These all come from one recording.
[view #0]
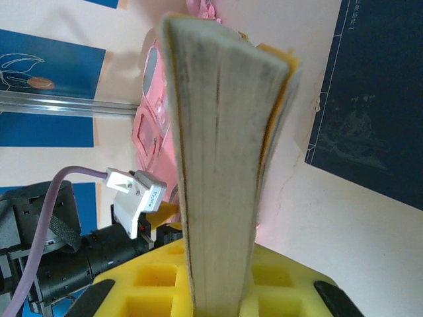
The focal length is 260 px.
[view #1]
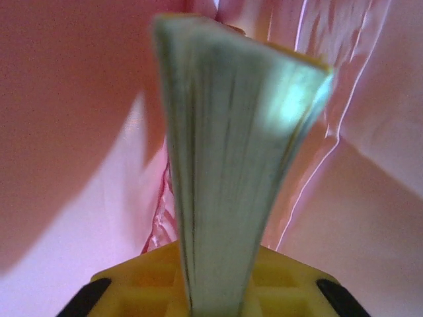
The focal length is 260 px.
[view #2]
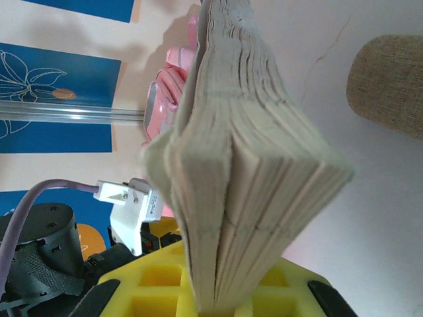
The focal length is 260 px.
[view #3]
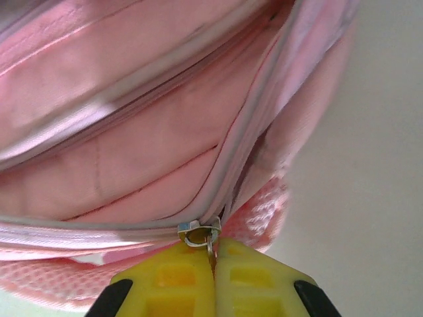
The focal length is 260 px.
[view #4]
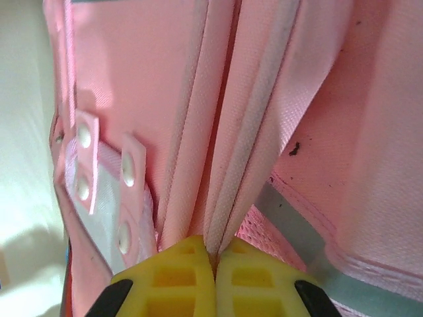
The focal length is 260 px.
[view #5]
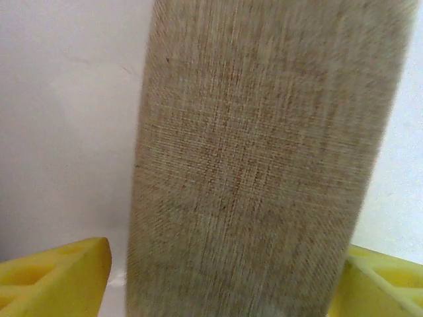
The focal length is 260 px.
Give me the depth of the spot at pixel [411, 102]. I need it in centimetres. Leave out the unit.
8.6
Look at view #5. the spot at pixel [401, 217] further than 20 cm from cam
No.
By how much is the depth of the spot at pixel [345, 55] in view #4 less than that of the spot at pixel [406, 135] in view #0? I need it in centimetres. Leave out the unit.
10.6
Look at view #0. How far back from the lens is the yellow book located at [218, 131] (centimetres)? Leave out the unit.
4.7
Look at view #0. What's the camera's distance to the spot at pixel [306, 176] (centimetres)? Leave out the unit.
26.4
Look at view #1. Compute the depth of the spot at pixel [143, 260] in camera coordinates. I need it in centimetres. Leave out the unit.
7.4
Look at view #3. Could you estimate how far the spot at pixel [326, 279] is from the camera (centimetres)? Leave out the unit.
14.0
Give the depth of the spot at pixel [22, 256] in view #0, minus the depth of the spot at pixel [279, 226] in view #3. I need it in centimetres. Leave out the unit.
10.1
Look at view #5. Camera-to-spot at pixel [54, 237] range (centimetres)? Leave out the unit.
10.8
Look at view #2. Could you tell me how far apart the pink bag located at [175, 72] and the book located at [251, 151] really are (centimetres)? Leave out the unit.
45.9
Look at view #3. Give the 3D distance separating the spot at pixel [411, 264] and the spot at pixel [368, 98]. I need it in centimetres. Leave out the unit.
9.1
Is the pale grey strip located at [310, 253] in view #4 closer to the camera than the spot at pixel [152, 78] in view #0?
Yes.
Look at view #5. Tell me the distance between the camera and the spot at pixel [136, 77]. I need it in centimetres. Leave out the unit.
9.0
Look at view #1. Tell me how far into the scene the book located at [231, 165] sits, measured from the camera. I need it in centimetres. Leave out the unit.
5.2
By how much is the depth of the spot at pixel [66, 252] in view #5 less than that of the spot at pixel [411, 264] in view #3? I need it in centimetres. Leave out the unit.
5.5
